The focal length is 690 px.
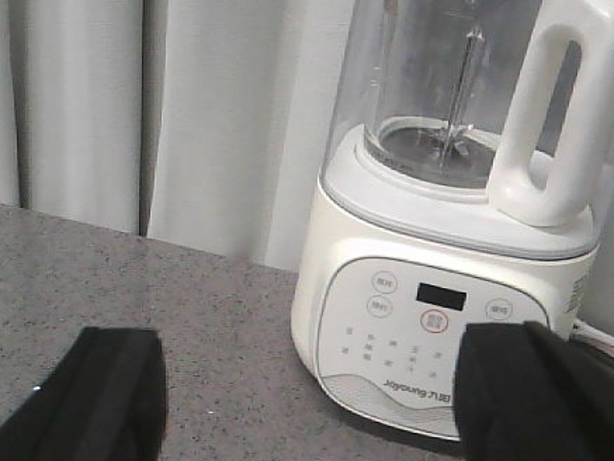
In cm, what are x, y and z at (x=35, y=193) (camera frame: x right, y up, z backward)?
(-28.0, 3.9, -72.2)

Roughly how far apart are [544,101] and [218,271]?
0.344m

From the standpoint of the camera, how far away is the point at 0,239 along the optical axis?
0.659m

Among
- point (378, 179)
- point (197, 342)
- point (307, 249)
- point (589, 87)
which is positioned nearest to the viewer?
point (589, 87)

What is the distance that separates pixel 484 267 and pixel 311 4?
27.0cm

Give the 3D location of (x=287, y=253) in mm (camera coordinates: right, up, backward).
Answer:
(-19, -22, -667)

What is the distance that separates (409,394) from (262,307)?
0.617ft

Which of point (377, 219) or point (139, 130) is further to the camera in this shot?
point (139, 130)

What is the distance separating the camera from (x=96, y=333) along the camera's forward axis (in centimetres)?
10.8

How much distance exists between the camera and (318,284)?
0.470m

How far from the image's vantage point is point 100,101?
0.636 metres

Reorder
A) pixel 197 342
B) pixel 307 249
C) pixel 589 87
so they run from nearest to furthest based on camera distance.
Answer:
pixel 589 87 → pixel 307 249 → pixel 197 342

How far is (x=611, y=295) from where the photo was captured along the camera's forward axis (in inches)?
24.31

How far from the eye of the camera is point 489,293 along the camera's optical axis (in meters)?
0.426

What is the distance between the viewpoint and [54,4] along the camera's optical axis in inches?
24.82

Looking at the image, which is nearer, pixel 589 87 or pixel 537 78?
pixel 589 87

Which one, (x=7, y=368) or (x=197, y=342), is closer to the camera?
(x=7, y=368)

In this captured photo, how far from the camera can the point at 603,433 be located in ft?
0.263

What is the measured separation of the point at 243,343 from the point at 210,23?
0.269 metres

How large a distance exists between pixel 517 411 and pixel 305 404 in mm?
449

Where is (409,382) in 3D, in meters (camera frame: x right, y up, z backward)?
(0.068, -0.101, -0.468)

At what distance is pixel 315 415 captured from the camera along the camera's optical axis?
1.689 ft

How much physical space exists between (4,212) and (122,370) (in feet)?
2.176
